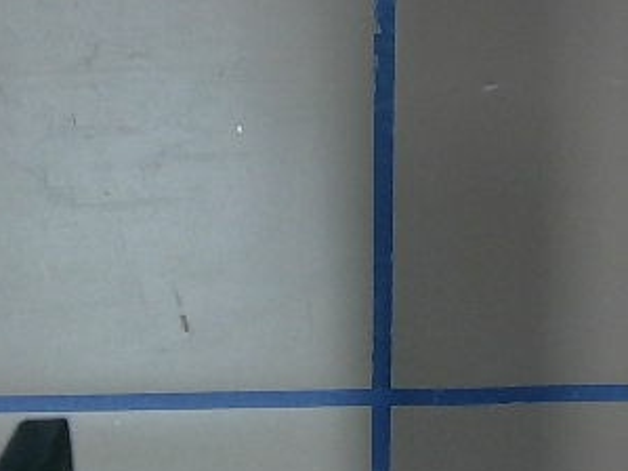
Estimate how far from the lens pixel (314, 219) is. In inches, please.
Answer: The camera is 19.4 inches from pixel (314, 219).
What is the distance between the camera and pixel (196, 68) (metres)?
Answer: The depth is 0.467 metres.
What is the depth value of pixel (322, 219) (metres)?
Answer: Pixel (322, 219) sits about 0.492 metres away.
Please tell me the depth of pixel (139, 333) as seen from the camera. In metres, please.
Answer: The depth is 0.510 metres.
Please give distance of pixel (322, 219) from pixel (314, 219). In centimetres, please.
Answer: That's roughly 0.4 centimetres.
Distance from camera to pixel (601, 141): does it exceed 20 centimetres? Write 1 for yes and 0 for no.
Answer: 1
